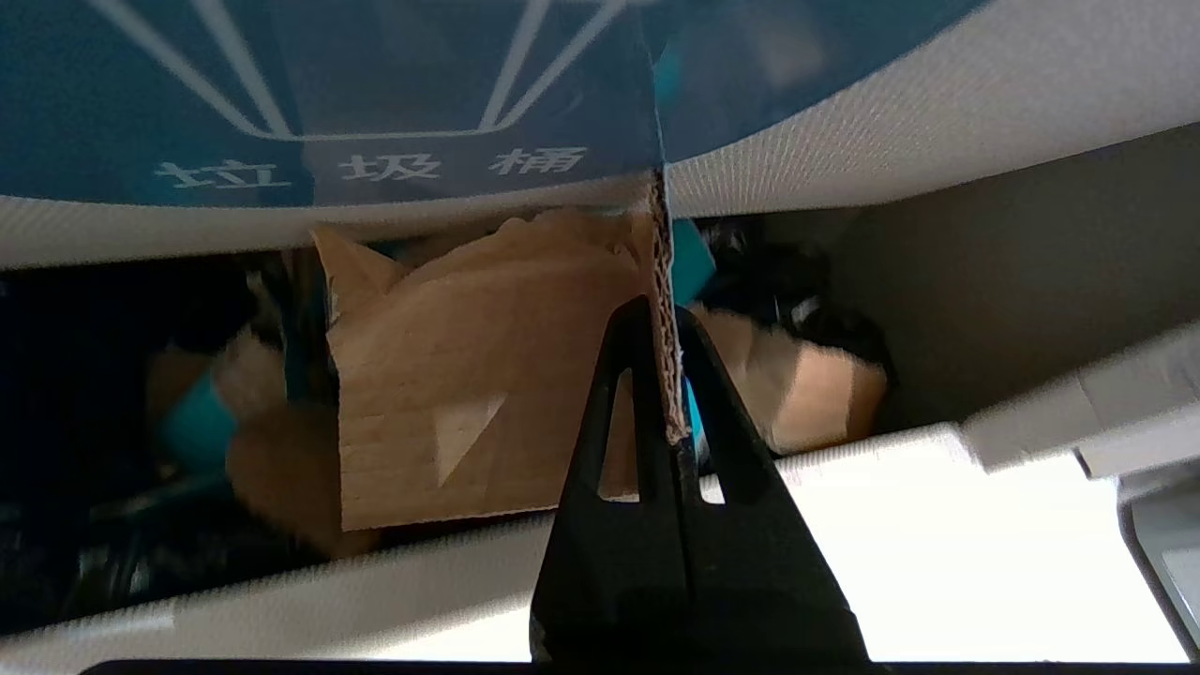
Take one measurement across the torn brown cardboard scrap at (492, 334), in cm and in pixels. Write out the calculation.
True span ≈ 6.2 cm
Edge pixels: (484, 238), (508, 511)
Span in pixels = sqrt((508 - 484)^2 + (511 - 238)^2) = 274 px
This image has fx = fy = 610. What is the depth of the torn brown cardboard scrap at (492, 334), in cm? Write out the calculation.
Distance from the camera = focal length * true span / span in pixels = 610 * 6.2 / 274 = 13.8 cm
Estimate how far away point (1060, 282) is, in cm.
18.8
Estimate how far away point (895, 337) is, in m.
0.24
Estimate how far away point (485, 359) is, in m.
0.14
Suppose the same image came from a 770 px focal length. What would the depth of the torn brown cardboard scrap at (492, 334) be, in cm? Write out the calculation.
Distance from the camera = focal length * true span / span in pixels = 770 * 6.2 / 274 = 17.4 cm
